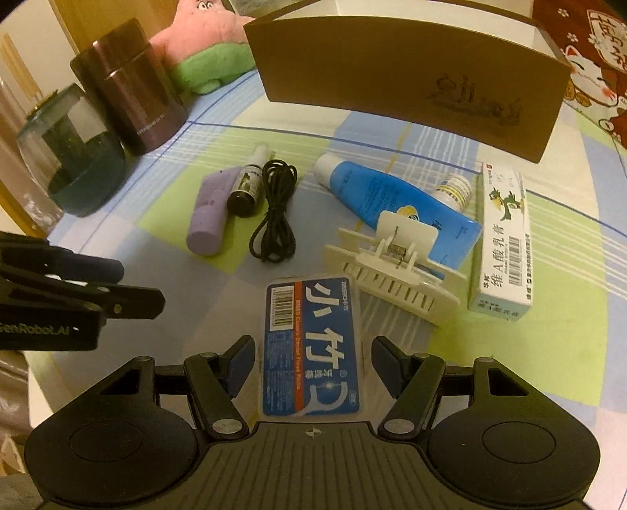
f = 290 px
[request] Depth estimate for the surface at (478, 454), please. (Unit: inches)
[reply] Roughly 1.7 inches.
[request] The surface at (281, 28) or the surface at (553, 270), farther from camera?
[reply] Probably the surface at (281, 28).
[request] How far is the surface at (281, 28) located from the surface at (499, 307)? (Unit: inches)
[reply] approx 12.9 inches
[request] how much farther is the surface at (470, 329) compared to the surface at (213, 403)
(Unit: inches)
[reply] The gap is 3.9 inches.
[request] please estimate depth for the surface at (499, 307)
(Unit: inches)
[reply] Looks like 6.1 inches.
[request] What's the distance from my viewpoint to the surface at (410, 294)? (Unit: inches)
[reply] It's about 6.4 inches away.
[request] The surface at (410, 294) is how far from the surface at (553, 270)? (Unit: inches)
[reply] Approximately 5.1 inches.
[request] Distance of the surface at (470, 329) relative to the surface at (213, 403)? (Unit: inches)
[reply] Somewhere around 6.3 inches.
